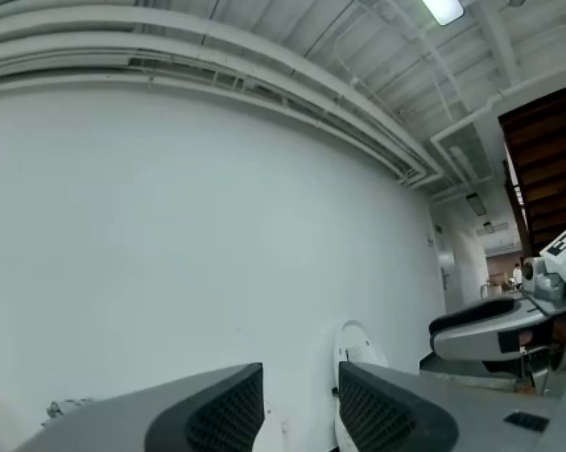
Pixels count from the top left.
> Checking: how far is the surface at (401, 287) from my camera right now?
1.68 meters.
> Find the distance between the surface at (279, 289) and the camera.
1.09 meters.
> is the camera less than 0.5 meters away from the surface at (218, 133)
(yes/no)
No.
> How far into the scene is the surface at (193, 235), counting from the camera?
0.97 meters.
